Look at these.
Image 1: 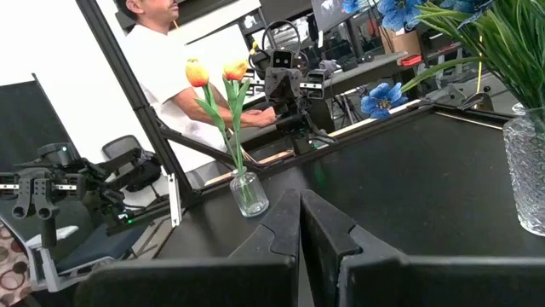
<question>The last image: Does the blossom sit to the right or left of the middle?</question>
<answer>right</answer>
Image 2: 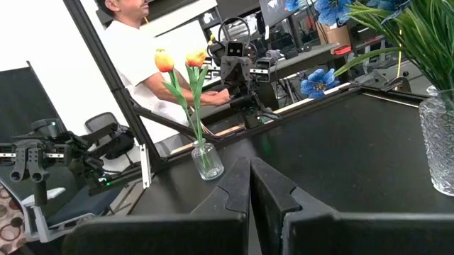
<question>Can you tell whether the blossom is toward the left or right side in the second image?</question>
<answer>right</answer>
